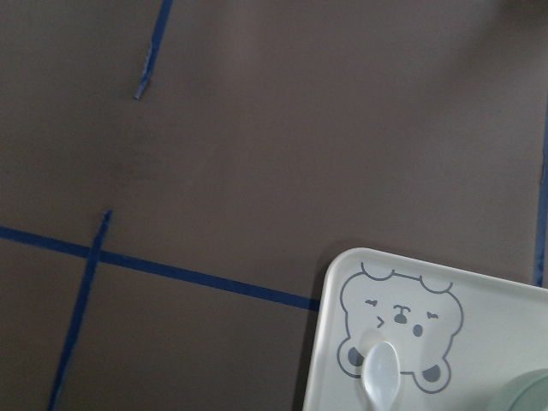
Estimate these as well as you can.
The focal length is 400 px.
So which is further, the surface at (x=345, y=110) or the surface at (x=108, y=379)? It's the surface at (x=345, y=110).
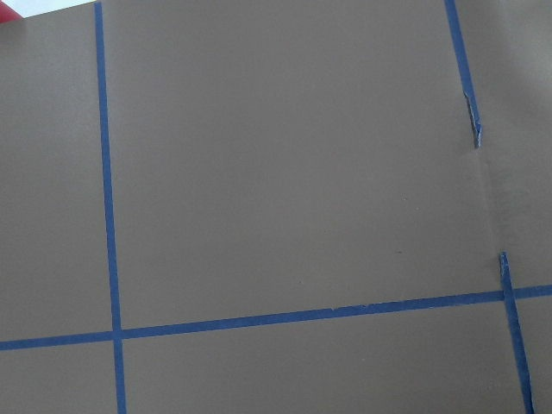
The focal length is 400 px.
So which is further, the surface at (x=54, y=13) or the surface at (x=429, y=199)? It's the surface at (x=54, y=13).
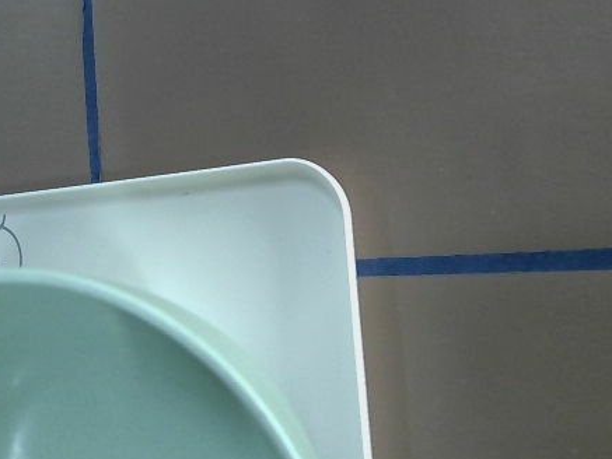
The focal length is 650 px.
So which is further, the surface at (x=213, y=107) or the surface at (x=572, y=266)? It's the surface at (x=213, y=107).
